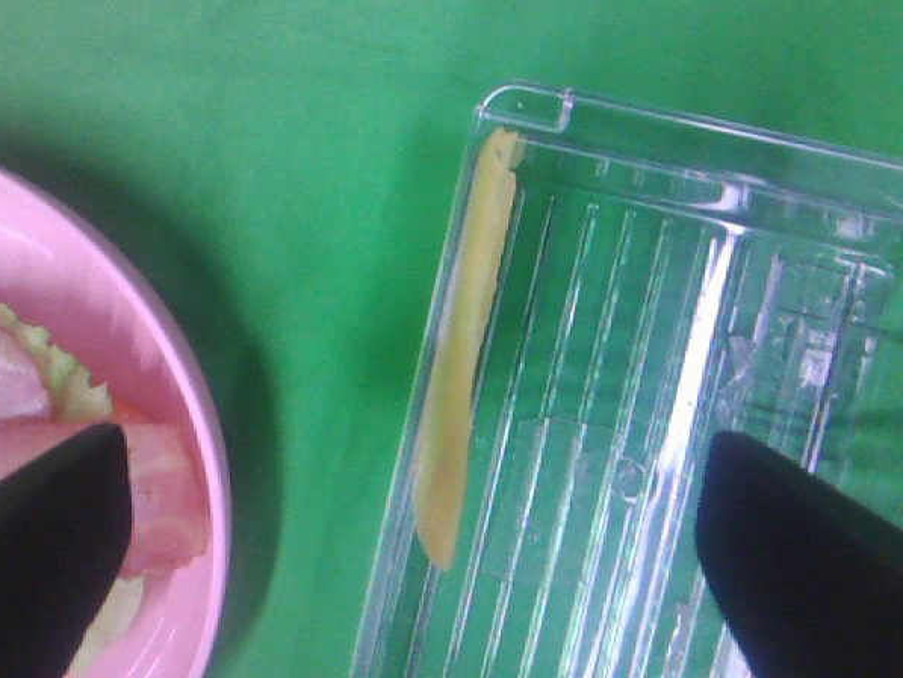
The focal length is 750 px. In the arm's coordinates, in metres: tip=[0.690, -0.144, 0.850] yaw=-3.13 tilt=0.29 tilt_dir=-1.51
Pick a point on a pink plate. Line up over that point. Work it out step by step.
Pink plate: pixel (11, 245)
Spot straight below the gripper: (418, 434)
Error right in the picture: about -0.115 m
Error up in the picture: about 0.035 m
Picture right, in the arm's axes = (cos(yaw), sin(yaw)) = (cos(-3.13), sin(-3.13)) = (-1.000, -0.012)
Picture up, in the arm's axes = (-sin(yaw), cos(yaw)) = (0.012, -1.000)
Move = error right * picture right + error up * picture up = -0.115 * (-1.000, -0.012) + 0.035 * (0.012, -1.000) = (0.115, -0.034) m
Target = tip + move = (0.690, -0.144) + (0.115, -0.034) = (0.805, -0.178) m
Length of the move = sqrt(0.115^2 + (-0.034)^2) = 0.120 m
Lined up before moving (within 0.02 m)? 0.120 >= 0.02, so no
